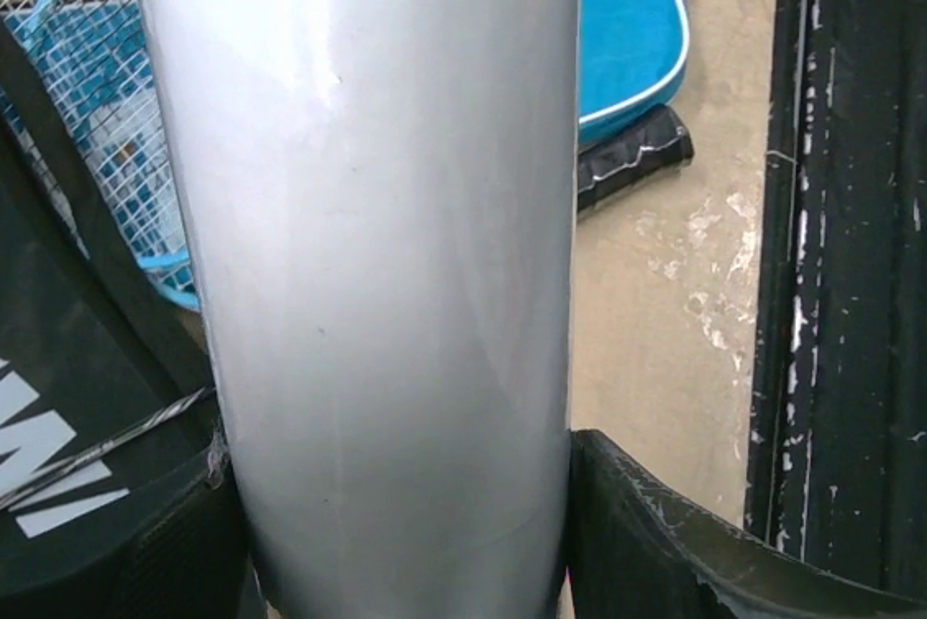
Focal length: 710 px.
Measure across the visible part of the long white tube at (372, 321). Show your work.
Physical size ≈ 5.3 cm
Edges: (205, 321), (568, 321)
Size in the image = 568 − 205 = 363 px
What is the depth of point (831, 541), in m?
0.284
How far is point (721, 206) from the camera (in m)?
0.326
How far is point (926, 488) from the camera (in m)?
0.282
